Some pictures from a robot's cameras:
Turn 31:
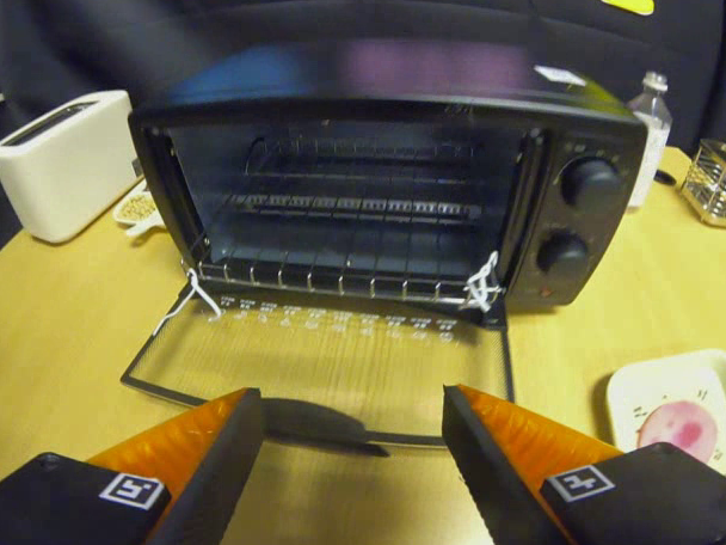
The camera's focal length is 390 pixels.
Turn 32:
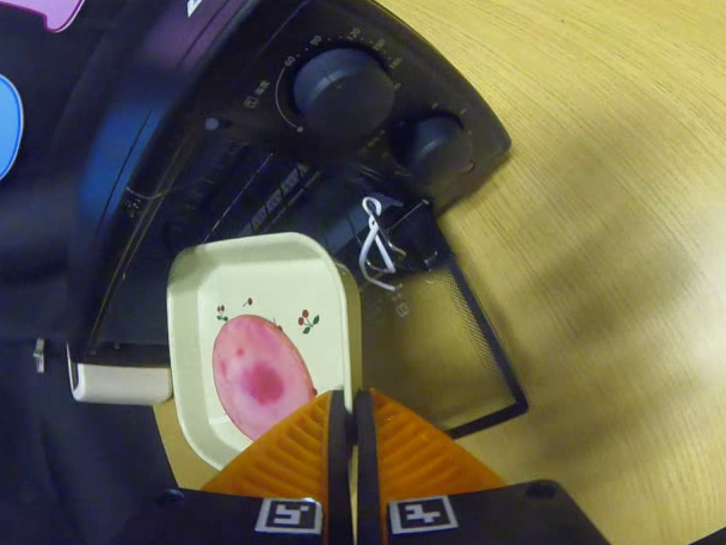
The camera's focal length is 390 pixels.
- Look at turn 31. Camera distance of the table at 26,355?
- 28 cm
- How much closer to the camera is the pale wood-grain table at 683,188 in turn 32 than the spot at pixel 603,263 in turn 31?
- 21 cm
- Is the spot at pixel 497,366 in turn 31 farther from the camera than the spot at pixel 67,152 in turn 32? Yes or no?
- no
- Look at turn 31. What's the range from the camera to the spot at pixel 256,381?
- 28 cm
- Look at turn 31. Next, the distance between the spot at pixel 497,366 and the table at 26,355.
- 44 cm
